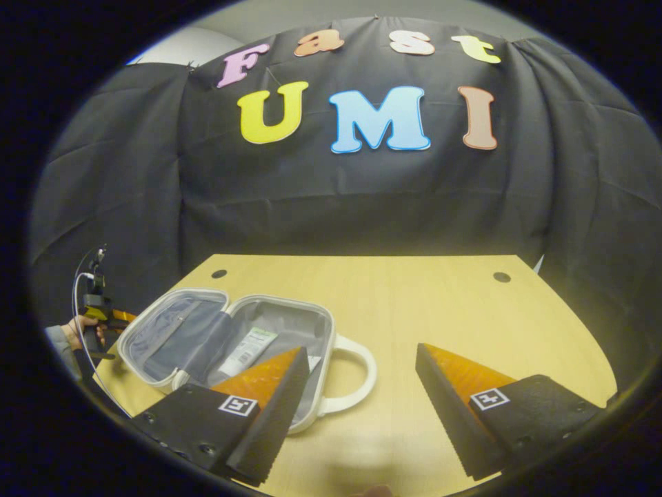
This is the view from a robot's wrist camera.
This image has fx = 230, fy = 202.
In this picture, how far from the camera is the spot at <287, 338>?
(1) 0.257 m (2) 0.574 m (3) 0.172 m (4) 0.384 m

(4) 0.384 m

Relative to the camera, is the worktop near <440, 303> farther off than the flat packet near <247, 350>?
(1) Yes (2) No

(1) Yes

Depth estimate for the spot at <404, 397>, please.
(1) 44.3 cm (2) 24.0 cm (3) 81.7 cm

(2) 24.0 cm

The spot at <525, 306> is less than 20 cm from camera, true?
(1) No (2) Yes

(1) No

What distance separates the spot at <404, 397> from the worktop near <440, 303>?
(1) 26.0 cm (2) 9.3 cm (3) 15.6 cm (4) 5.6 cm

(1) 26.0 cm

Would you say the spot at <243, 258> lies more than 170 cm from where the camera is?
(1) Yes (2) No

(2) No

